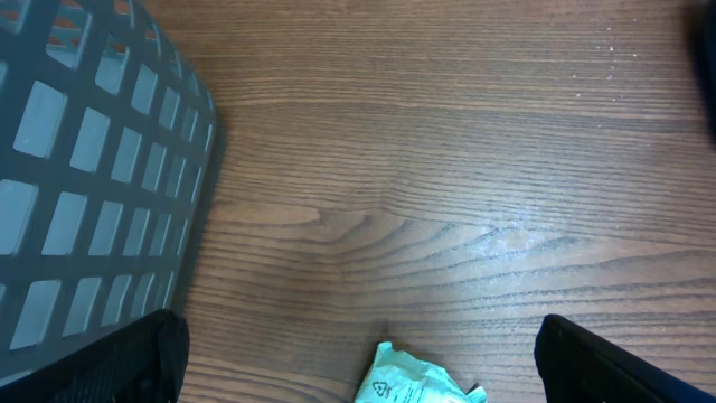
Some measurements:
What forward advance puts the fingertips level with the green packet?
Answer: 3.5 in
In the wrist camera's image, what's the vertical gap between the green packet and the gripper's pointing direction?
Answer: down by 5.2 in
Does the end effector need a leftward or rightward shift to align with the green packet?
Answer: right
